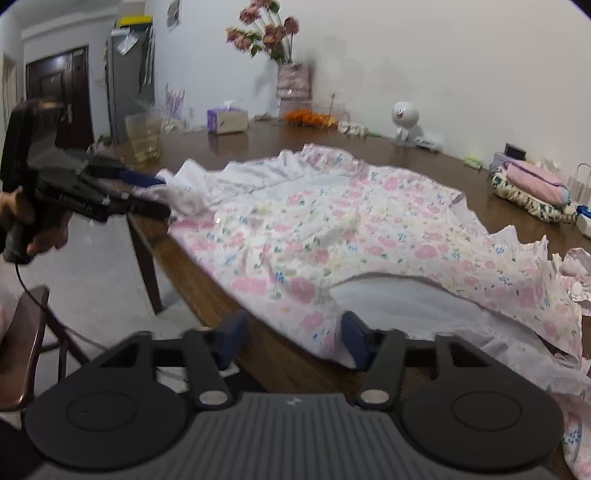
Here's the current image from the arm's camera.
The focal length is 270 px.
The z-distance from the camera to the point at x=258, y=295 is one hundred eighty-two millimetres.
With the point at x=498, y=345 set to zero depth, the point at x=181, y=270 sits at sixty-seven millimetres.
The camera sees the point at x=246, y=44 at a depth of eight hundred nineteen millimetres.
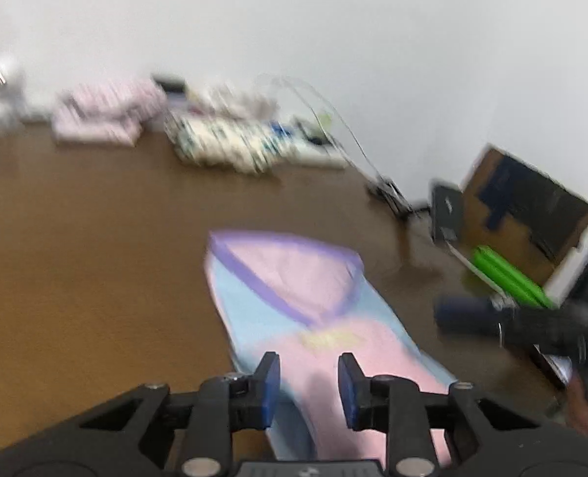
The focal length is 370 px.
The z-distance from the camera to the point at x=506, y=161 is eight hundred eighty-two millimetres.
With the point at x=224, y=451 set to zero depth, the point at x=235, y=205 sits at three hundred seventy-three millimetres.
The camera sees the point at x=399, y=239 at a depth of five hundred millimetres.
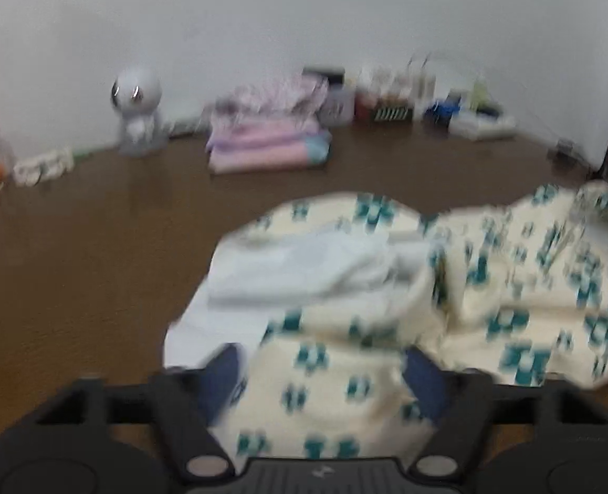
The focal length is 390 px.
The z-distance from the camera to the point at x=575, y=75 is nine hundred eighteen millimetres.
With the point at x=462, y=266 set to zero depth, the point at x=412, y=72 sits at five hundred six millimetres.
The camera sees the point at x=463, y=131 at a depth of six hundred fifty-six millimetres.
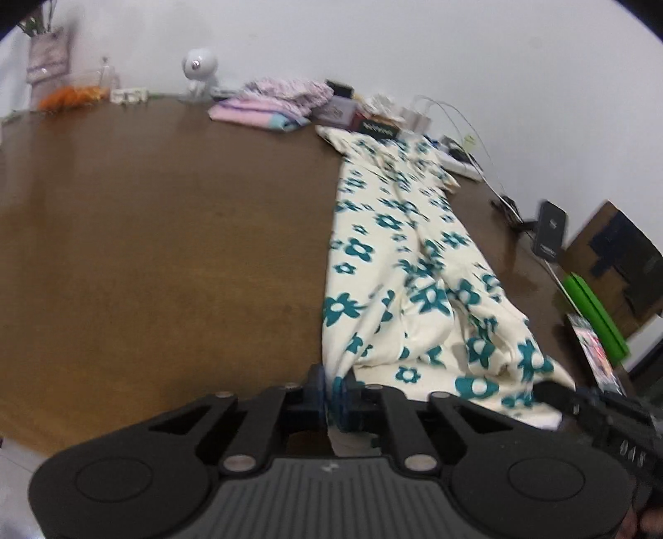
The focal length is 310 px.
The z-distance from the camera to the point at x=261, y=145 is four hundred eighteen millimetres.
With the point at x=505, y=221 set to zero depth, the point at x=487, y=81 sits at ninety-eight millimetres.
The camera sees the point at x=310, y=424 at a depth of ninety-seven millimetres.
